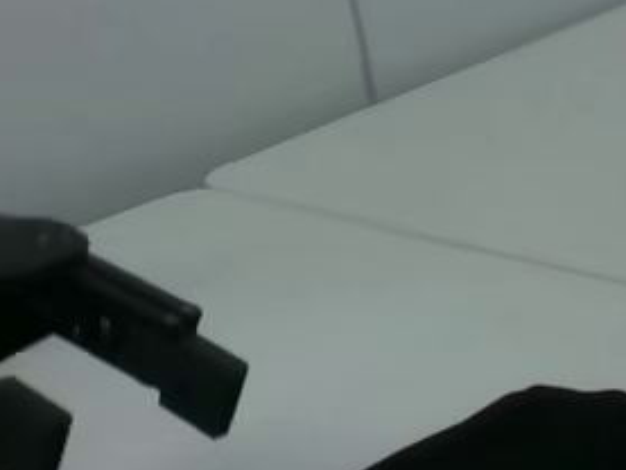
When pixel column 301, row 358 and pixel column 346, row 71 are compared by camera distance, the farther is pixel column 346, row 71.
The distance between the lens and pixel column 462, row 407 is 53.2 cm.
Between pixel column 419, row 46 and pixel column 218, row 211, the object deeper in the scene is pixel column 419, row 46.
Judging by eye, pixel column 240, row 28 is 96.0 cm from the camera.
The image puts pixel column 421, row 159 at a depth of 85.7 cm.
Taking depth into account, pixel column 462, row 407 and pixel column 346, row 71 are 52.0 cm apart.
